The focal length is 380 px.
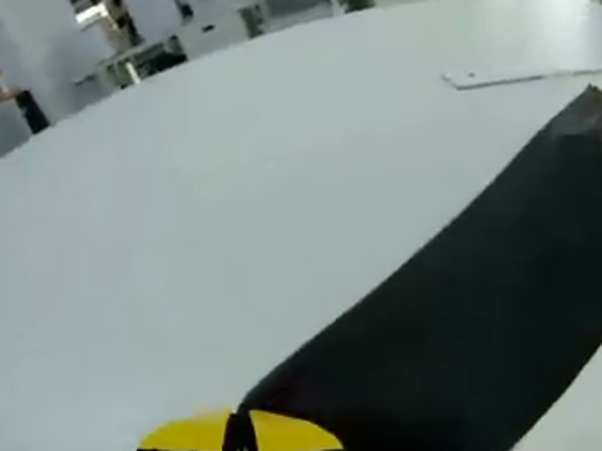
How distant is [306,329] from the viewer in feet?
0.697

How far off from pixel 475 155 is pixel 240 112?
0.323m

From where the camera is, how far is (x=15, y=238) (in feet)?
1.445

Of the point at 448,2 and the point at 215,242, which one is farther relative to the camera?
the point at 448,2

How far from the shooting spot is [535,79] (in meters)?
0.367

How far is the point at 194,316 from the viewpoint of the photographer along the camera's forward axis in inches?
9.61

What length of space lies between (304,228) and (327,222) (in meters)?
0.018

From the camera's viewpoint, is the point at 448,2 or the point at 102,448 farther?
the point at 448,2

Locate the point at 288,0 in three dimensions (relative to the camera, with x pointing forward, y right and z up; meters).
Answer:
(1.924, -0.021, 1.309)

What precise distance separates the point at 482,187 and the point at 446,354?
148mm

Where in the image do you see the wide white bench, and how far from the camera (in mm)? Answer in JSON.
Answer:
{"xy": [187, 226], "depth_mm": 329}

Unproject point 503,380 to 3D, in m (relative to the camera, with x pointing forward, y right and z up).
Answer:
(0.145, 0.096, -0.067)

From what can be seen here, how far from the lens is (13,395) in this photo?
215mm

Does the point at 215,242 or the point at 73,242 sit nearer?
the point at 215,242

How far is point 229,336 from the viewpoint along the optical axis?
0.732ft

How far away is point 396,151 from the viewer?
0.322 metres

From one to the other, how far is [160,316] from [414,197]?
20.5cm

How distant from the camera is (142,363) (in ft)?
0.724
